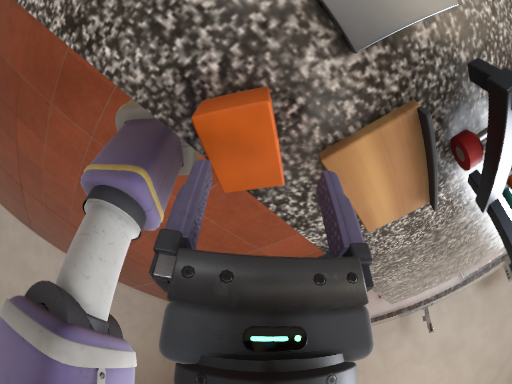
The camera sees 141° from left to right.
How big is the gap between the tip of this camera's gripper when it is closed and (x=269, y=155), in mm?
16

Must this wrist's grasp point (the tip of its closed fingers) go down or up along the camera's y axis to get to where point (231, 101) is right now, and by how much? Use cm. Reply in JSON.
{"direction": "up", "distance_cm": 4.6}

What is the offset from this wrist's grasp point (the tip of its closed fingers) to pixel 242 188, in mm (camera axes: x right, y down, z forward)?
(-17, 8, 32)

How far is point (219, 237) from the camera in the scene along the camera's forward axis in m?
2.12

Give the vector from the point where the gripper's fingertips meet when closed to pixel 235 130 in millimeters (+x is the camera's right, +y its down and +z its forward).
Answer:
(-19, -27, -5)

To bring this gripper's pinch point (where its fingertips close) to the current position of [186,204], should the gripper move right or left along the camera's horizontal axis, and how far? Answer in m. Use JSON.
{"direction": "left", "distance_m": 0.040}

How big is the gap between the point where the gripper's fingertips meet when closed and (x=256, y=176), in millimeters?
24

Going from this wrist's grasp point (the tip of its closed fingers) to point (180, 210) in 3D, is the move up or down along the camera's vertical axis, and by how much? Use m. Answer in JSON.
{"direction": "down", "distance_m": 0.019}

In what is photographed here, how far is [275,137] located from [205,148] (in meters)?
0.05

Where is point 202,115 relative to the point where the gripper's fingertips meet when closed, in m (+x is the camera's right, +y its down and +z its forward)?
(-0.039, -0.036, -0.012)

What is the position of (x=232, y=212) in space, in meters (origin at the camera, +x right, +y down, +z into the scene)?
(-0.206, 0.180, 1.803)

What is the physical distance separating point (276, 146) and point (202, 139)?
49 mm

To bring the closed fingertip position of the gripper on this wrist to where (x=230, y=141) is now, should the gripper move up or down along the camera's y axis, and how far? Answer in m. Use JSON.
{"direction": "up", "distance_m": 0.022}

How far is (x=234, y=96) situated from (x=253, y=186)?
69mm

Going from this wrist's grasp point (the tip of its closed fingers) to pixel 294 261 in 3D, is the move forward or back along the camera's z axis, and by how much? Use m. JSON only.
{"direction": "back", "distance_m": 0.061}

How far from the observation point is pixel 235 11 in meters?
0.09

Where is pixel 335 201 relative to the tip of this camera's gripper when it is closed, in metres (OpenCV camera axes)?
(0.036, 0.016, -0.023)

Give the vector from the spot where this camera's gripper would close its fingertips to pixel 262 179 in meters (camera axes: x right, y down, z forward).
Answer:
(-0.002, 0.002, 0.025)

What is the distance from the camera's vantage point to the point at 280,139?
0.535 ft

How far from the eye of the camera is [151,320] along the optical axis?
4.25 m
